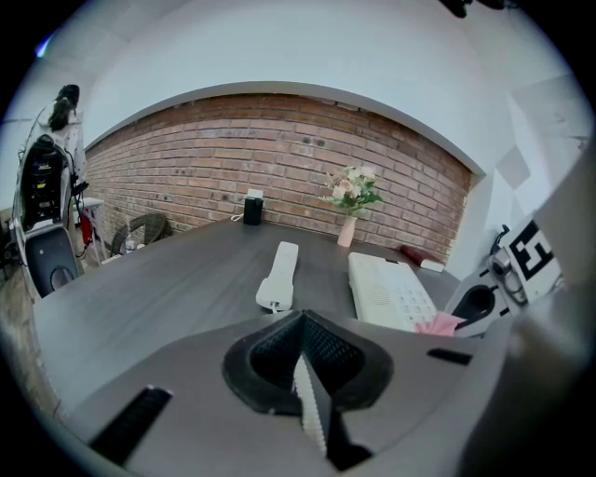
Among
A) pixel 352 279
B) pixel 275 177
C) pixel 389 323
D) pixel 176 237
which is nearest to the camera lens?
pixel 389 323

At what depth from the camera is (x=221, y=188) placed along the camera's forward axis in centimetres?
69.5

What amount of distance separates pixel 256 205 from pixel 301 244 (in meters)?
0.264

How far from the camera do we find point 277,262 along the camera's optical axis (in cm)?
29.4

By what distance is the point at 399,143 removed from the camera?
0.566 m

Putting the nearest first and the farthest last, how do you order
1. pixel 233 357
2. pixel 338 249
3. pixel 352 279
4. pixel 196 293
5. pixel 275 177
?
1. pixel 233 357
2. pixel 196 293
3. pixel 352 279
4. pixel 338 249
5. pixel 275 177

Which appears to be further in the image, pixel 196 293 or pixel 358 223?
pixel 358 223

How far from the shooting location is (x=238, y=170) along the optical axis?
26.12 inches

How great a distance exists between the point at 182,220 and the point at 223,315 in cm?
91.7

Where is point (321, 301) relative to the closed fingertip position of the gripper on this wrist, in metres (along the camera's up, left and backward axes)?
(-0.058, -0.031, -0.126)

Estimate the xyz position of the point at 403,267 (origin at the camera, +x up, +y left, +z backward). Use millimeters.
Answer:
(-67, -240, -277)

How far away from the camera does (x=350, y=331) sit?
0.066m

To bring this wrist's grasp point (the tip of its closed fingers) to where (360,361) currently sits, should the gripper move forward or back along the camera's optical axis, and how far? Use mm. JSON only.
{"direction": "back", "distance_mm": 65}

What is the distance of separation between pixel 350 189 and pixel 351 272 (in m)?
0.298

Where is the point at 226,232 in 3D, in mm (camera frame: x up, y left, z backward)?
(23, 255, -459)

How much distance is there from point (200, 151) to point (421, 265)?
1.303 metres

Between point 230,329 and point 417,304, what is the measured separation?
281 mm

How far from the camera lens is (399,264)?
0.941ft

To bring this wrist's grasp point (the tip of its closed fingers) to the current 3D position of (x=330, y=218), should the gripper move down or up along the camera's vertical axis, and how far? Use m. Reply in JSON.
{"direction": "up", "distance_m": 0.160}

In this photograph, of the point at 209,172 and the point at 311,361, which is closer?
the point at 311,361

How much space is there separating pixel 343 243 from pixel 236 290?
473 mm

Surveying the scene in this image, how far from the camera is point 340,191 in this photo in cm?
43.9

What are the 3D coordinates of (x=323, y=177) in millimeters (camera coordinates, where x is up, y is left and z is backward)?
(304, -118, -654)

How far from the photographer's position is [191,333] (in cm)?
12.3

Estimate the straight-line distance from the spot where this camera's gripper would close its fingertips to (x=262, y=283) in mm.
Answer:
97

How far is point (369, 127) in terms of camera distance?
1.838 ft

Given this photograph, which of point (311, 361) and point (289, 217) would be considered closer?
point (311, 361)
